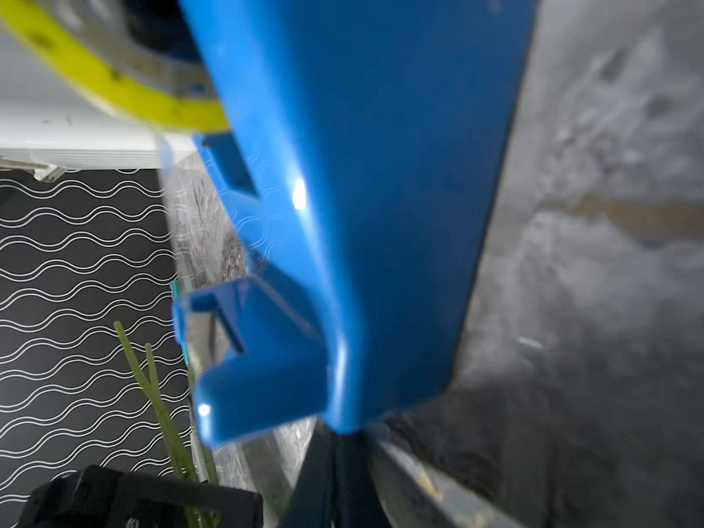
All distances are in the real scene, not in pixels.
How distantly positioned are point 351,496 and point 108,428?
757mm

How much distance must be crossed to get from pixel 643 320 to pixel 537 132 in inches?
1.02

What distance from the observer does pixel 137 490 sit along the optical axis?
157 millimetres

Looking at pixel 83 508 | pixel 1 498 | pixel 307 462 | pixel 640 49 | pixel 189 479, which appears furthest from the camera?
pixel 1 498

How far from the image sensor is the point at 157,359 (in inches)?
23.94

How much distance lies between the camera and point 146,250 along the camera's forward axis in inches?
22.26

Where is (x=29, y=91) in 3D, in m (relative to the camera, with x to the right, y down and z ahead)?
(-0.152, -0.076, 0.130)

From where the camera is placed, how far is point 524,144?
45 mm

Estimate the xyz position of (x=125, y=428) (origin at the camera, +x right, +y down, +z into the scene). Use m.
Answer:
(-0.470, 0.317, 0.591)

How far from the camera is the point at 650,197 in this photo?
0.035 metres

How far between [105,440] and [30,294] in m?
0.304

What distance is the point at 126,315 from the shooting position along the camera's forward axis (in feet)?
1.847

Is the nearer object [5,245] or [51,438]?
[5,245]

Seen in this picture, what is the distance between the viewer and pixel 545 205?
4.3 centimetres

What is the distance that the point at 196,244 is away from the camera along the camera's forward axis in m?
0.295

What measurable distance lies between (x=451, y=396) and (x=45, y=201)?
683 mm

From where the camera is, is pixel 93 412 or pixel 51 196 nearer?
pixel 51 196
